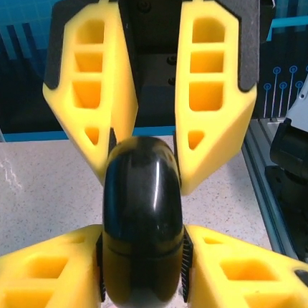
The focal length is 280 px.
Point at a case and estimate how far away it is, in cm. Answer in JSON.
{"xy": [142, 217], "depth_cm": 6.0}
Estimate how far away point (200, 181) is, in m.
0.092
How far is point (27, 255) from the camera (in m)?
0.067
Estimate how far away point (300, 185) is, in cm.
41.0
